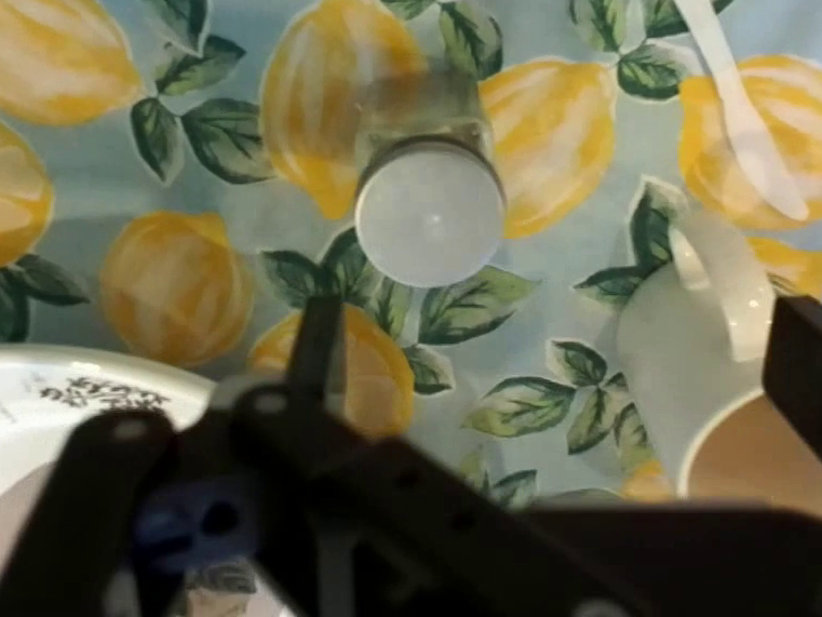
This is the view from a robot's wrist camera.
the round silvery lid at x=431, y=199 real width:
4 centimetres
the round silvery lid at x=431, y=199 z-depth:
22 centimetres
